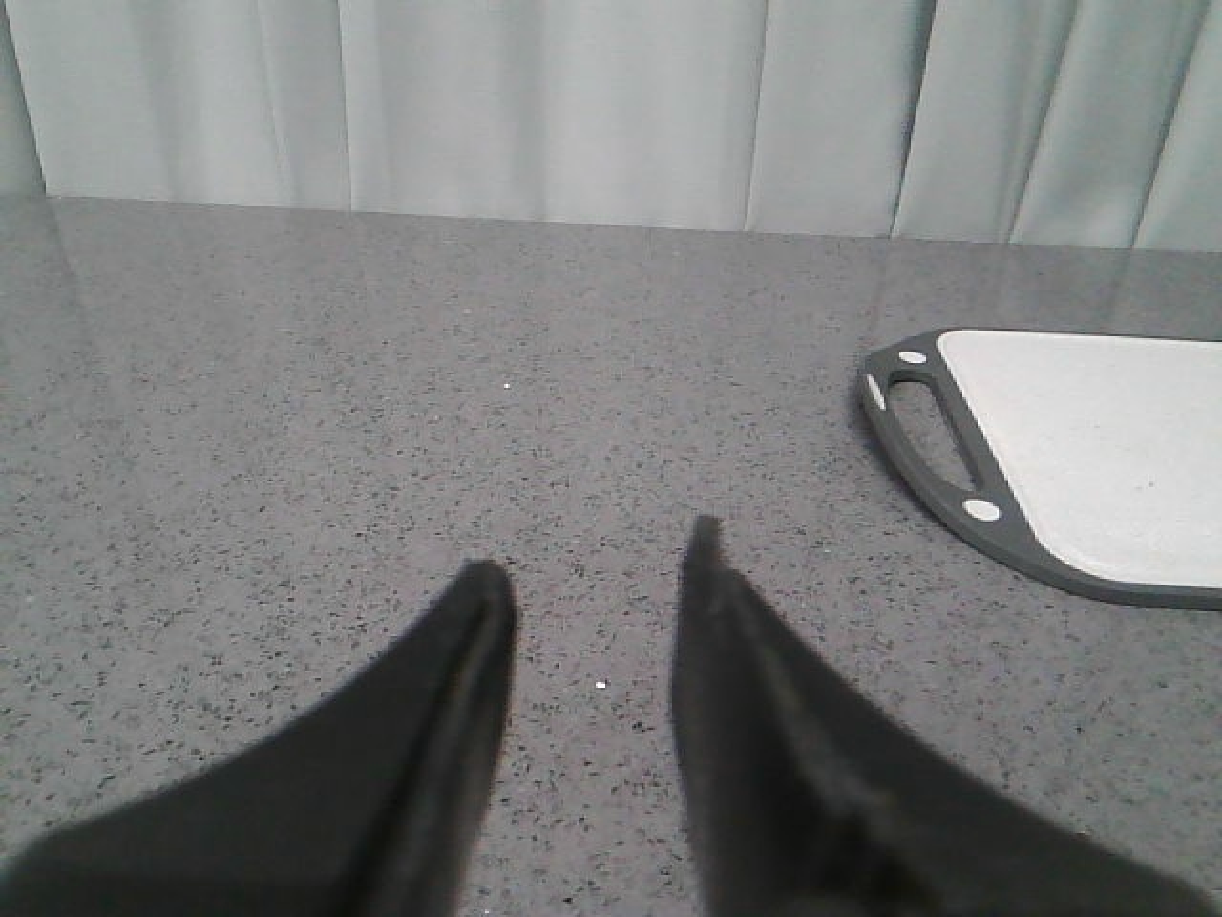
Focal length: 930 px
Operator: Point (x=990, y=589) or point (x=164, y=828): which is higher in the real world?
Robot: point (x=164, y=828)
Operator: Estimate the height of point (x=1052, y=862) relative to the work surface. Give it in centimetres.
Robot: 18.8 centimetres
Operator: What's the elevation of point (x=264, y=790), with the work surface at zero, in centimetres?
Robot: 18.8 centimetres
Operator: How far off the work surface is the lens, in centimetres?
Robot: 24.6 centimetres
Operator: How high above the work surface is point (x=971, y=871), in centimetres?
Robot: 19.0 centimetres
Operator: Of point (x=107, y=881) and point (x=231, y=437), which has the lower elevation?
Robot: point (x=231, y=437)
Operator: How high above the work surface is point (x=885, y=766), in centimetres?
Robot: 18.3 centimetres
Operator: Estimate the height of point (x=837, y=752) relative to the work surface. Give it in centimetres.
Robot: 18.3 centimetres
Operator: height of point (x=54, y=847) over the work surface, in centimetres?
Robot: 19.2 centimetres
